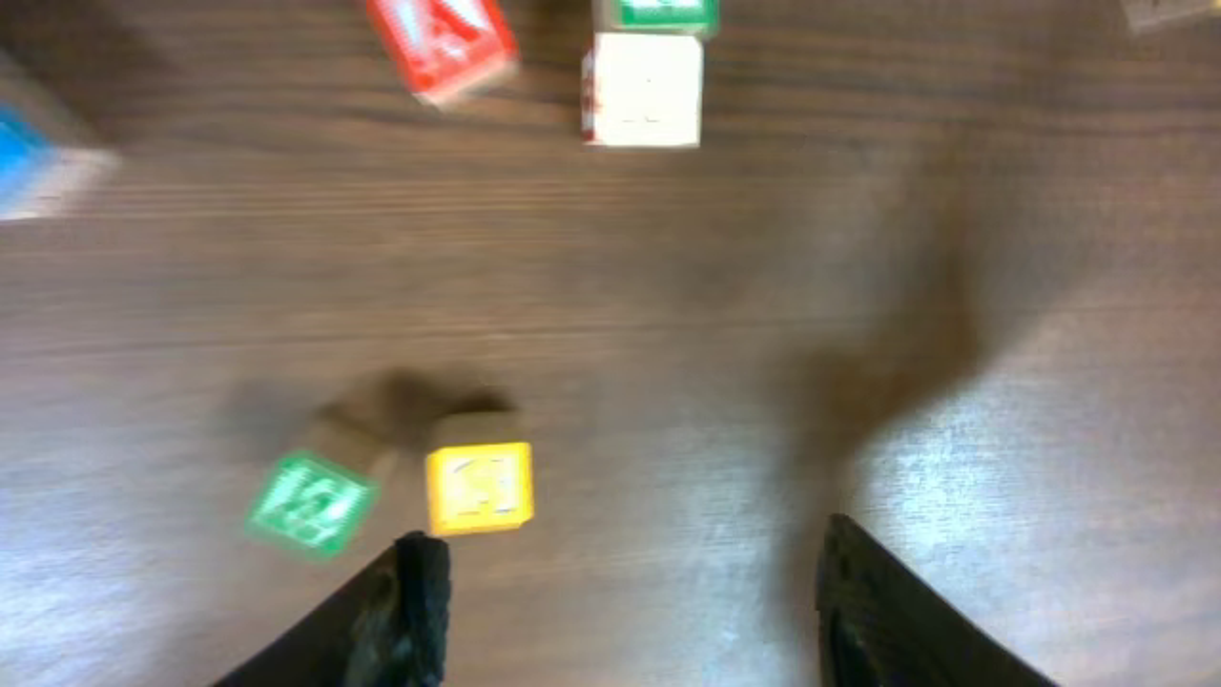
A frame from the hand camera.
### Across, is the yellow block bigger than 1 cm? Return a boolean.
True

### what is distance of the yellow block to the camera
Roughly 21 cm.

